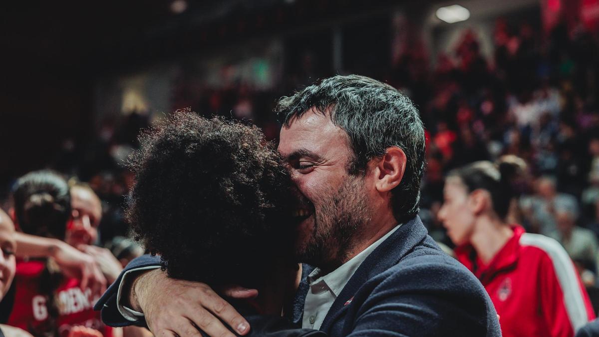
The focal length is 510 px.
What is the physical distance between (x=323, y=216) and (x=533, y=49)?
8164mm

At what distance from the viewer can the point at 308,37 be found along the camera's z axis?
1205 centimetres

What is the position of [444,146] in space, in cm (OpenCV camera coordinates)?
(209, -32, 742)

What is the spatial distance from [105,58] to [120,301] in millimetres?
14639

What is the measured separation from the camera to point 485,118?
7883 mm

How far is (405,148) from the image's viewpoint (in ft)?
4.76

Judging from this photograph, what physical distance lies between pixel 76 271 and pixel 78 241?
707mm

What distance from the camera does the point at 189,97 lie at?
13.6m

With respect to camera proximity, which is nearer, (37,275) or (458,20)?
(37,275)

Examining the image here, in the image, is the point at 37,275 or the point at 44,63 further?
the point at 44,63

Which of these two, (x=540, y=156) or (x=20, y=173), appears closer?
(x=540, y=156)

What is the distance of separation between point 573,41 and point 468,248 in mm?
6194

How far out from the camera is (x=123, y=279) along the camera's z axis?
1.59 m

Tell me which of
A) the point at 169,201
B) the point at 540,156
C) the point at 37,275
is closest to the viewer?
the point at 169,201

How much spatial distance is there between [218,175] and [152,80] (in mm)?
14580

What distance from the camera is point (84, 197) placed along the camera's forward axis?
2.72 metres

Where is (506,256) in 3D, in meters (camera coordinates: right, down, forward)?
(1.01, 0.43, 2.52)

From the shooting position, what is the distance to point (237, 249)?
118 cm

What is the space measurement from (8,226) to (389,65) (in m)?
9.71

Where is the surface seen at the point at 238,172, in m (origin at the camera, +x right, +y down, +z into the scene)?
(-0.14, 0.01, 1.20)

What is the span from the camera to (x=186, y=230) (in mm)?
1151

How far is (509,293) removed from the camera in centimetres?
242

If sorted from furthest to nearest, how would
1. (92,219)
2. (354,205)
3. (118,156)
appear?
(118,156) > (92,219) > (354,205)
